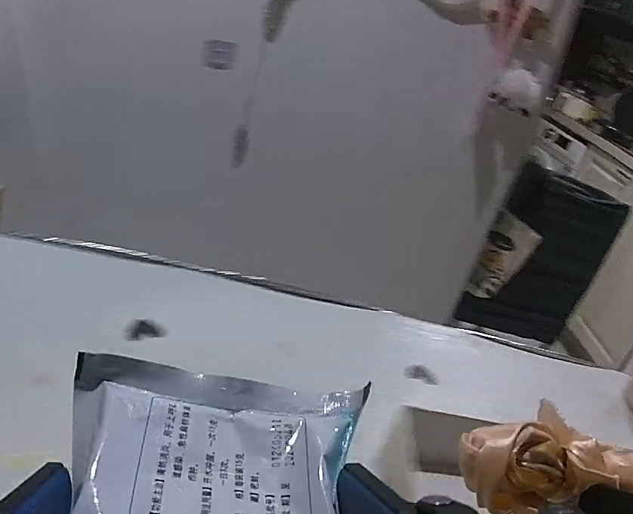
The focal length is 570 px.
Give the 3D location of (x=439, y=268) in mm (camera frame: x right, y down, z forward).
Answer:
(285, 21, 1290)

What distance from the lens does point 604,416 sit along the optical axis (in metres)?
0.571

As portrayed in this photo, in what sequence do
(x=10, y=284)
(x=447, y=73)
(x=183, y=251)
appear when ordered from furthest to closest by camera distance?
(x=183, y=251) → (x=447, y=73) → (x=10, y=284)

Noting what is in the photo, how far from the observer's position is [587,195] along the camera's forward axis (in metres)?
1.292

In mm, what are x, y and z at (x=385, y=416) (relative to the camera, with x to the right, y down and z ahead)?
(59, 129, 450)

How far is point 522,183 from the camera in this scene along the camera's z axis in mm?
1287

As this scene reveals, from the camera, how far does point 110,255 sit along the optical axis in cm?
52.9

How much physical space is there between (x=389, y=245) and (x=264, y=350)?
31.69 inches

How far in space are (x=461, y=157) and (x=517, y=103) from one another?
174 mm

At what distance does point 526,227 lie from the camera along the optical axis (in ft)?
4.304

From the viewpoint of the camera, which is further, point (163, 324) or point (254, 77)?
point (254, 77)

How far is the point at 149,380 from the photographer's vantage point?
5.91 inches

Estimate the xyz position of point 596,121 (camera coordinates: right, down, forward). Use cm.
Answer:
(146.6, -72.9, 261.5)

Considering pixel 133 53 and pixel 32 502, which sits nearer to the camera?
pixel 32 502

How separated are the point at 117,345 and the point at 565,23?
43.23 inches

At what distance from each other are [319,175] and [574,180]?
69.6cm

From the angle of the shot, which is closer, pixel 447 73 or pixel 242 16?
pixel 242 16

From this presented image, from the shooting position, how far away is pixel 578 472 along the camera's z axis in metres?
0.182

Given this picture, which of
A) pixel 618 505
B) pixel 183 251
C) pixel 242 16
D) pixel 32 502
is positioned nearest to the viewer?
pixel 32 502

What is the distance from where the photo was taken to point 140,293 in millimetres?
490

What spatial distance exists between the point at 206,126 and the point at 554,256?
898 millimetres

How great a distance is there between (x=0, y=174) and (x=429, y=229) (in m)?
0.938

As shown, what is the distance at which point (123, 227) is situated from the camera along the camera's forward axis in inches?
45.35
